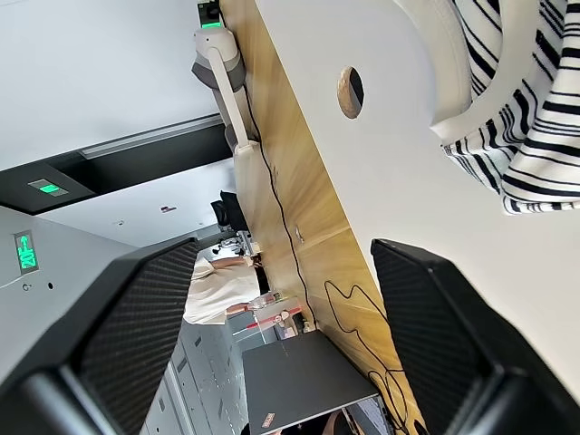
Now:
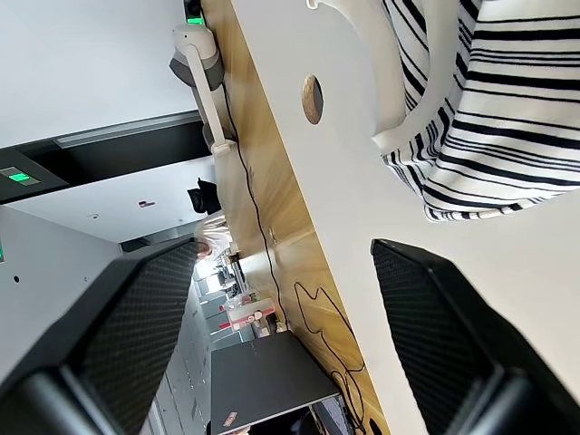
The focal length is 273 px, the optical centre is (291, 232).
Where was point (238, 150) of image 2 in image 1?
[261, 150]
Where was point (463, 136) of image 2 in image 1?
[557, 119]
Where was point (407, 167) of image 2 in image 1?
[473, 156]
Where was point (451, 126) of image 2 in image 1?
[539, 108]
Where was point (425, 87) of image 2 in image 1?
[496, 69]
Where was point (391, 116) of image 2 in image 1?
[452, 103]
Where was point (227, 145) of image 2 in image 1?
[250, 146]
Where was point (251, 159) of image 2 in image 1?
[275, 158]
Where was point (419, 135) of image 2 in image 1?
[490, 121]
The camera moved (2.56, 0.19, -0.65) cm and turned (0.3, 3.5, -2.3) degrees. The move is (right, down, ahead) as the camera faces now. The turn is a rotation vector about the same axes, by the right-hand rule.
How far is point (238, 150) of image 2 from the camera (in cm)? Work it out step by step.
Match in image 1: (261, 150)
Lens distortion: small
Without the rotation = (261, 150) rotated by (-0.3, -3.5, 2.3) degrees = (247, 149)
Shift in x = 247 - 238 = 9 px, too small to triangulate
Depth by eye: about 73.8 cm
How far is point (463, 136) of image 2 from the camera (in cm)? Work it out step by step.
Match in image 1: (557, 119)
Lens distortion: small
Without the rotation = (557, 119) rotated by (-0.3, -3.5, 2.3) degrees = (530, 137)
Shift in x = 530 - 463 = 67 px
Pixels from centre = 530 - 291 = 239 px
Depth = (focal length * move right - pixels from centre * move ahead) / shift = (273 * 2.56 - 239 * (-0.65)) / 67 = (698.88 - (-155.35)) / 67 = 854.23 / 67 = 12.7 cm
